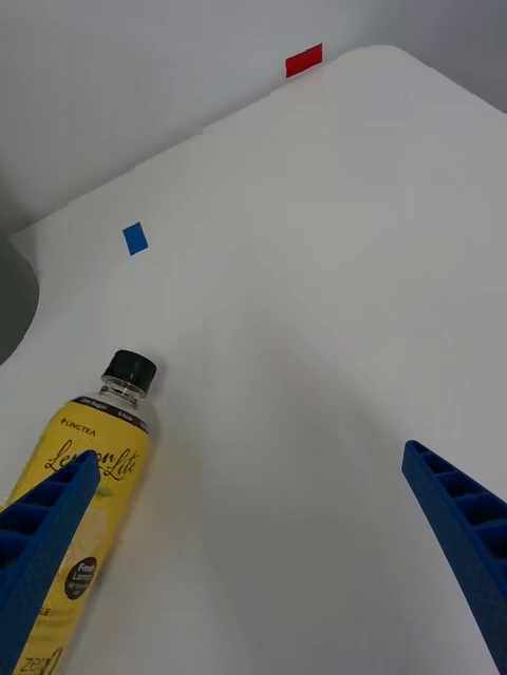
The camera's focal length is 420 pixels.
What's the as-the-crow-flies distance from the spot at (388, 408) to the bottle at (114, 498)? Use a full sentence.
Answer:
The bottle at (114, 498) lies at a distance from the spot at (388, 408) of about 17.3 cm.
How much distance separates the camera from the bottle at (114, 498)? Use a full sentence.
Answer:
Seen from the camera, the bottle at (114, 498) lies at a depth of 23.8 cm.
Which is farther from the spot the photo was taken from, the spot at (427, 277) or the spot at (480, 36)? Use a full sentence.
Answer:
In terms of distance to the camera, between the spot at (427, 277) and the spot at (480, 36) the larger belongs to the spot at (480, 36).
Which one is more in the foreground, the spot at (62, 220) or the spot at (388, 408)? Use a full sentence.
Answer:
Weighing the spot at (62, 220) against the spot at (388, 408) for camera distance, the nearer is the spot at (388, 408).
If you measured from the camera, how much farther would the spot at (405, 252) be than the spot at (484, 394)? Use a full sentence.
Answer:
Taking the spot at (484, 394) as the reference, the spot at (405, 252) is farther away by 6.2 cm.
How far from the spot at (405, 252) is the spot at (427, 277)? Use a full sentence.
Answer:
The spot at (405, 252) lies at a distance from the spot at (427, 277) of about 2.8 cm.
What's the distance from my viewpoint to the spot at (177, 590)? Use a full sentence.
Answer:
The distance between the lens and the spot at (177, 590) is 24.1 cm.
